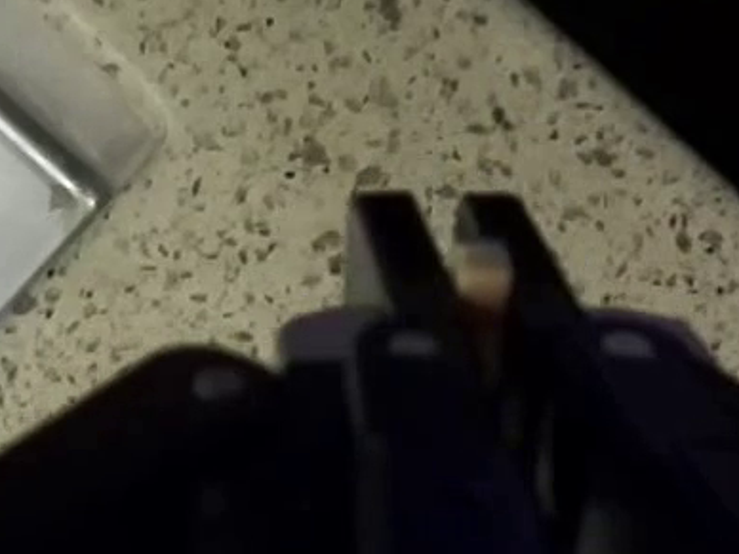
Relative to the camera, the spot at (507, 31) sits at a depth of 36.2 centimeters.
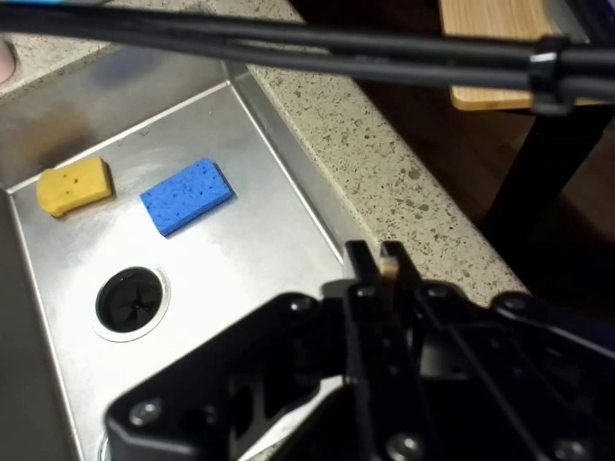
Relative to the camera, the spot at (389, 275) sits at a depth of 15.3 centimeters.
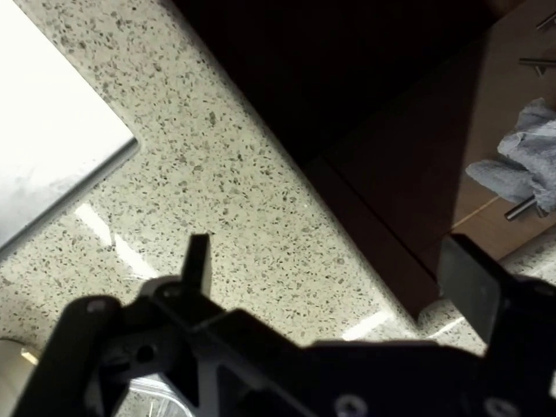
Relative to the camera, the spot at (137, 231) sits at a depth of 38.3 centimeters.
